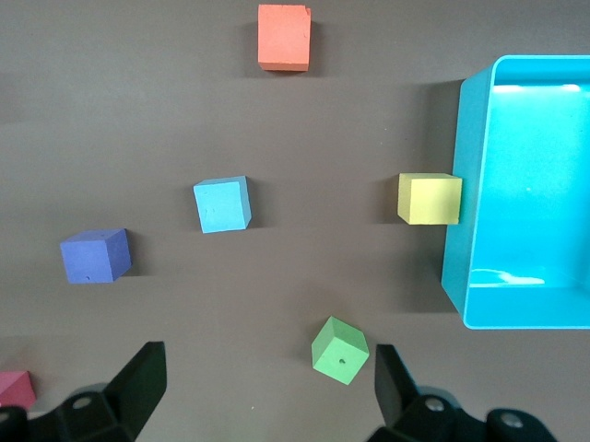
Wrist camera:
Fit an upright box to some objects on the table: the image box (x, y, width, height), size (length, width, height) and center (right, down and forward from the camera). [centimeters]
orange cube: [258, 5, 54, 67], [6.6, 5.8, 6.2], [-1.2, -21.7, 43.5] cm
yellow cube: [397, 173, 65, 52], [6.9, 6.5, 6.0], [17.5, -3.4, 47.9] cm
dark blue cube: [60, 228, 71, 56], [6.8, 6.5, 6.1], [-27.6, 4.5, 50.5] cm

